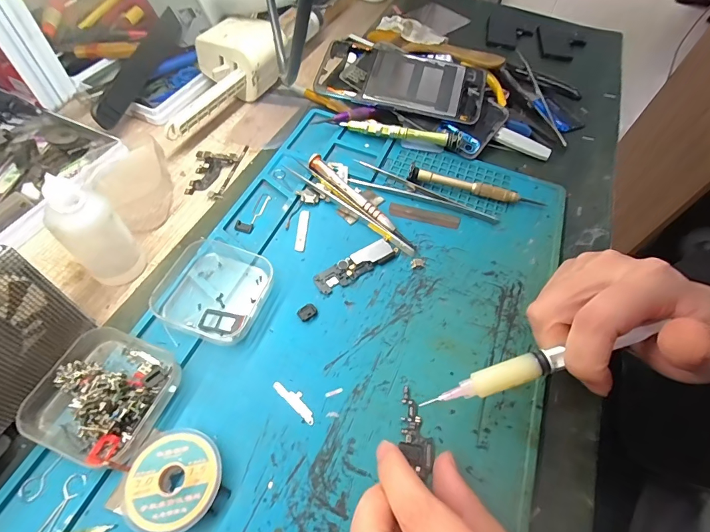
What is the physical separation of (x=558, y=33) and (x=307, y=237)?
46.0cm

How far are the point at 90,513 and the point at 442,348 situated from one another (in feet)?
0.677

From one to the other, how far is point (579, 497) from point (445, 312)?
12.3 centimetres

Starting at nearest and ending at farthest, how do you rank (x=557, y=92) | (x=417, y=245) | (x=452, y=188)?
(x=417, y=245), (x=452, y=188), (x=557, y=92)

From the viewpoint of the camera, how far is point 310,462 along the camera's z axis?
0.664 ft

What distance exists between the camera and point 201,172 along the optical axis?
1.049 ft

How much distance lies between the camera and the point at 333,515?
19.0 cm

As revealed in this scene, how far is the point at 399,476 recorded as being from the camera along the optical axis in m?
0.171

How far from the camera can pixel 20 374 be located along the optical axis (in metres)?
0.195

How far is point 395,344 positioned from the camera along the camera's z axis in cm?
24.2

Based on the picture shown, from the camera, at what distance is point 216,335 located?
23.1 cm

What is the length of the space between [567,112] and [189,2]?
39.9 centimetres

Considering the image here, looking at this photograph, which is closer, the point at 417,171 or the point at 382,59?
the point at 417,171

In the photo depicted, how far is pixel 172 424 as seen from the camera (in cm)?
20.7

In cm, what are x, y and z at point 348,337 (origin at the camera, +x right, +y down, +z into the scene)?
(-0.4, 4.7, 24.3)

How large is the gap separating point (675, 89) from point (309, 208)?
1.164 meters

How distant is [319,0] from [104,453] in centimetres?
50.4

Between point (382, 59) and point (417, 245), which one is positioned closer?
point (417, 245)

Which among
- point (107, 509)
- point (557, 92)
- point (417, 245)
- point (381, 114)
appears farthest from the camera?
point (557, 92)

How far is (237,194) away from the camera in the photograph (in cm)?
30.6

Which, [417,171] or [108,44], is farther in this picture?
[108,44]

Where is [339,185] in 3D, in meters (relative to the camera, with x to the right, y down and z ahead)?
(-0.013, -0.066, 0.304)

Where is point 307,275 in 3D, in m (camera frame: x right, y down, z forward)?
(-0.033, 0.007, 0.264)
